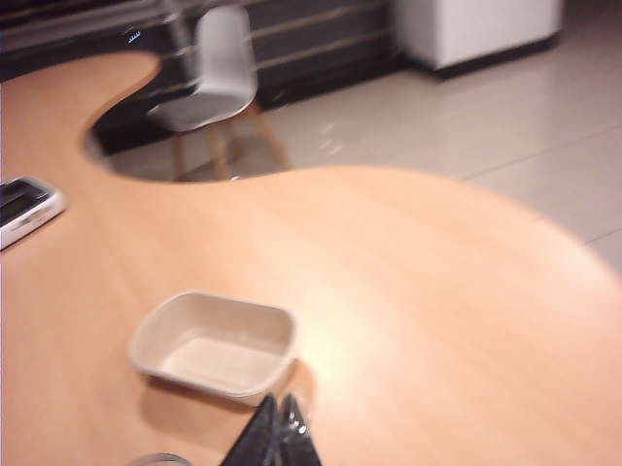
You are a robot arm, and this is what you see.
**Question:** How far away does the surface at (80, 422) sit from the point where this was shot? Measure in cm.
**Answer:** approximately 48.9 cm

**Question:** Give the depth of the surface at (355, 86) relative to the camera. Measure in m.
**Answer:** approximately 3.460 m

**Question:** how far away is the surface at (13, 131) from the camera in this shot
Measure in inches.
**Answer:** approximately 52.7 in

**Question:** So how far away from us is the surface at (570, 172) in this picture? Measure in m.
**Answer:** approximately 2.101 m

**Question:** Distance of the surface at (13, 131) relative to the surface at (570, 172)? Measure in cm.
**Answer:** approximately 225.3 cm

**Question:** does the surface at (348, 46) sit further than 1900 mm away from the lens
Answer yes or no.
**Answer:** yes

